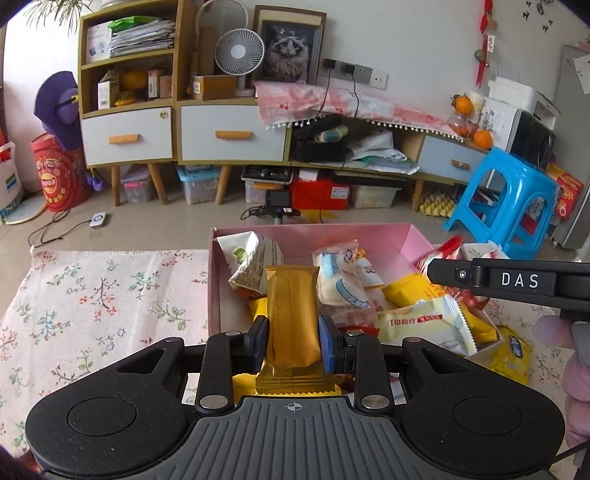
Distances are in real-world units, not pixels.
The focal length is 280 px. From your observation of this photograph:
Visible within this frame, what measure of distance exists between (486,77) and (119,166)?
1.818 meters

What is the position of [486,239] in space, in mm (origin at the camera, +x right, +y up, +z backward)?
(735, 61, -879)

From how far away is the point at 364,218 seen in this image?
3.581 feet

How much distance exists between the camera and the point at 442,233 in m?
1.103

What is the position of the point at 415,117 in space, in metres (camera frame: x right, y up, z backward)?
(0.477, 0.548, -0.929)

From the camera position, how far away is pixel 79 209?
35.25 inches

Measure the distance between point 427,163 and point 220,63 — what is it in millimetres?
903

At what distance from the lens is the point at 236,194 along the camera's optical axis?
1082mm

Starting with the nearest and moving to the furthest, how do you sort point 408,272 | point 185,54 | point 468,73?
point 408,272
point 185,54
point 468,73

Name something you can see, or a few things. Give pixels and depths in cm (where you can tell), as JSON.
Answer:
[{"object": "pink box", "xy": [369, 235], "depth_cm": 33.4}, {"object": "floral tablecloth", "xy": [92, 295], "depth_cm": 23.9}, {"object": "yellow packet", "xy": [513, 355], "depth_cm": 21.1}, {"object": "gold snack bar", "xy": [291, 314]}, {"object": "crumpled paper-printed bag", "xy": [251, 259], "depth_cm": 23.6}]

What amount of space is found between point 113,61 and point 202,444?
104.4 cm

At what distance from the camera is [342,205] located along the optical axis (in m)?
1.097

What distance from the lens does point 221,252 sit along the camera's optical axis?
0.280 m

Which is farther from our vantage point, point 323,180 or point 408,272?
point 323,180

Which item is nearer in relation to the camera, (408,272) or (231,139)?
(408,272)

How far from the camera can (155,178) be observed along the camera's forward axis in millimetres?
916

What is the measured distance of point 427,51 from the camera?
92.8cm

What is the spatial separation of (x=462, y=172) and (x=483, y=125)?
1.190ft
